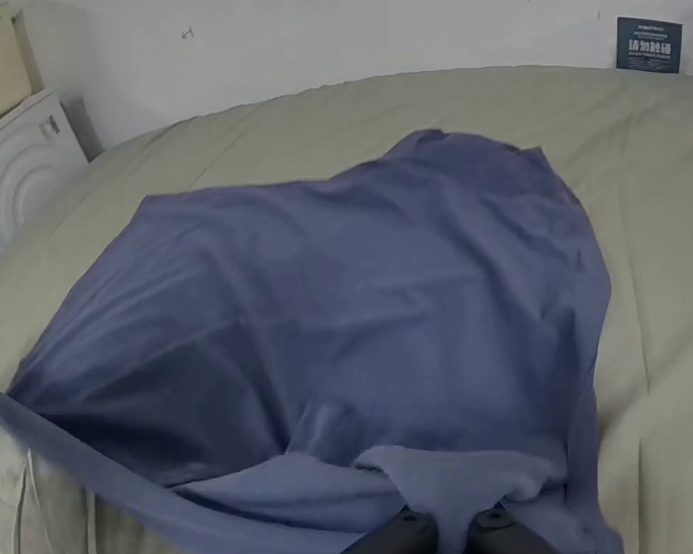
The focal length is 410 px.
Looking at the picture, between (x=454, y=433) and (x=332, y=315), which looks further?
(x=332, y=315)

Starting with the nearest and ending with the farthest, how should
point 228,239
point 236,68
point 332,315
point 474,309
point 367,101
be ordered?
point 474,309 < point 332,315 < point 228,239 < point 367,101 < point 236,68

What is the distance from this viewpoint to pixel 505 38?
876 millimetres

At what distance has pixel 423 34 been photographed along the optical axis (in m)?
0.94

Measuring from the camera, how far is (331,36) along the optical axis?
1017 mm

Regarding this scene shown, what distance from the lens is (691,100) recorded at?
0.48 metres

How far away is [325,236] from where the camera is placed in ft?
1.27

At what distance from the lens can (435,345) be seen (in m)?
0.26

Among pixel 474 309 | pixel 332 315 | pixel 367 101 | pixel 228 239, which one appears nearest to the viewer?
pixel 474 309

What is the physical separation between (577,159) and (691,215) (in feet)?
0.51

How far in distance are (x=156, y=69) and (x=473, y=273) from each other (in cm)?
141.7

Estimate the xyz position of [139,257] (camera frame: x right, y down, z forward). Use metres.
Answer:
(-0.267, -0.030, 0.490)

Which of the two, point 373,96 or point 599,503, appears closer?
point 599,503

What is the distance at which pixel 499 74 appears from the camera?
2.521 ft

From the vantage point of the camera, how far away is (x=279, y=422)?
26.3 centimetres

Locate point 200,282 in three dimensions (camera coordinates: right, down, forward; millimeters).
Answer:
(-147, 2, 399)

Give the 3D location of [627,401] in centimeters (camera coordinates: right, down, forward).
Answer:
(16.9, 7.5, 19.8)

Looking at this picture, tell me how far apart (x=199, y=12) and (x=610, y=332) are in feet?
4.46

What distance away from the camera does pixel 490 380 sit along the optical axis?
0.23m

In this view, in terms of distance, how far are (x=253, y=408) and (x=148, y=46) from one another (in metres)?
1.41

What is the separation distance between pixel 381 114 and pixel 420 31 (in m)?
0.45

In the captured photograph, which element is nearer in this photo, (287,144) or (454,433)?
(454,433)

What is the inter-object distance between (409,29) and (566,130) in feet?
2.18
